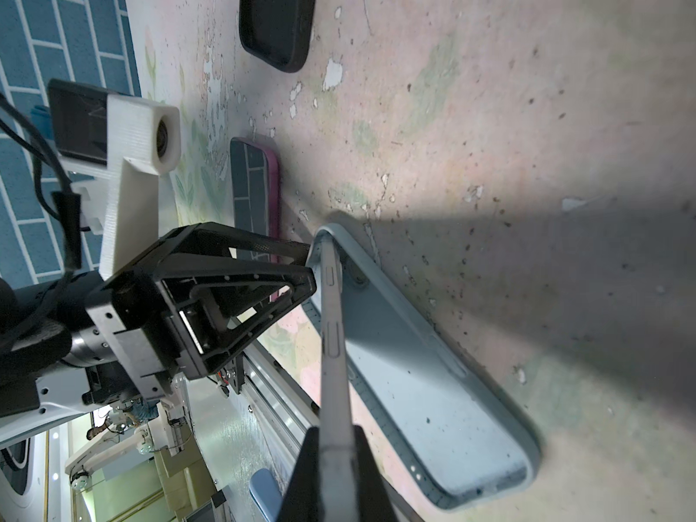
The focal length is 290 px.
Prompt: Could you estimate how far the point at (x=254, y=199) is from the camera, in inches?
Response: 9.3 in

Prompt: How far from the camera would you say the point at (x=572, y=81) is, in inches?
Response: 3.7 in

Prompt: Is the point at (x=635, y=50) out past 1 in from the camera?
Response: yes

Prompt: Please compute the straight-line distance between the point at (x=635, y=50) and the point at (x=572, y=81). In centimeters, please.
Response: 1.3 cm

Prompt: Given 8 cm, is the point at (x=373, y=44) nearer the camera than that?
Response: no

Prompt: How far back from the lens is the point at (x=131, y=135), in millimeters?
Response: 118 mm

